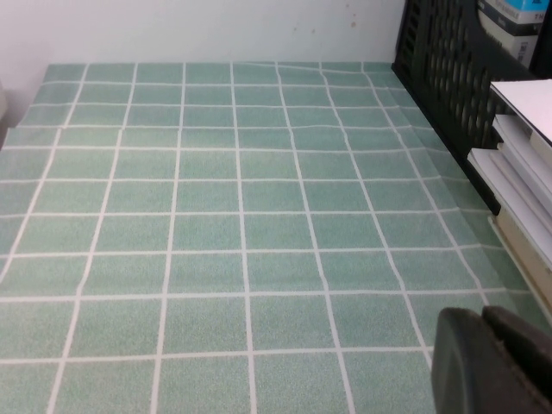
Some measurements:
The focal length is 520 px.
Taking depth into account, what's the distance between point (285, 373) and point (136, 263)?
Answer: Roughly 12.6 centimeters.
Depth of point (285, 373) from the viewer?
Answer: About 29.3 centimeters.
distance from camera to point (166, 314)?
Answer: Point (166, 314) sits about 31.9 centimeters away.
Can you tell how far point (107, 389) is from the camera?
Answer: Estimated at 28.0 centimeters.
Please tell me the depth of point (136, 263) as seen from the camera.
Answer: Estimated at 35.0 centimeters.
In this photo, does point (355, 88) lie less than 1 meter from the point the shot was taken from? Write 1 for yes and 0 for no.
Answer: 1
